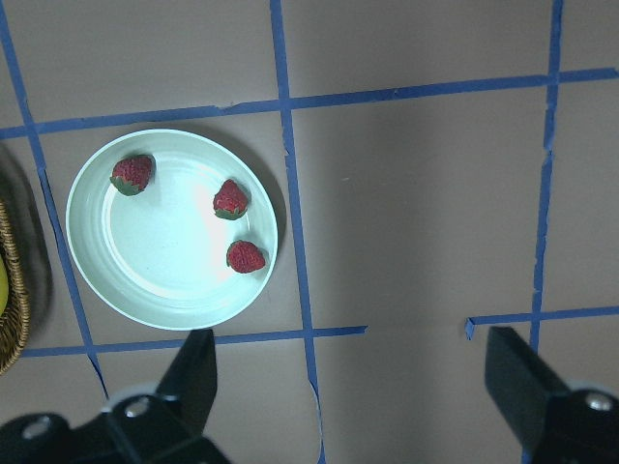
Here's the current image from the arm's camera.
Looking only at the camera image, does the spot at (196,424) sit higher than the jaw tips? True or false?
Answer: False.
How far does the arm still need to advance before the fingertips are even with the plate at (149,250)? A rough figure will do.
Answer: It's 28cm.
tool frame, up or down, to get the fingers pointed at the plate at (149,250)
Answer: It's down.
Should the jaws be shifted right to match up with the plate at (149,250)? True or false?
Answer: False.
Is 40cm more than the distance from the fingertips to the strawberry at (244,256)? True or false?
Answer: True.
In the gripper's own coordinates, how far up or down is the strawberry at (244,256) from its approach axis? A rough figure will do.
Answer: Move 4cm down.
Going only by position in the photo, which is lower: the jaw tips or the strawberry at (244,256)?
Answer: In the photo, the jaw tips appear lower than the strawberry at (244,256).
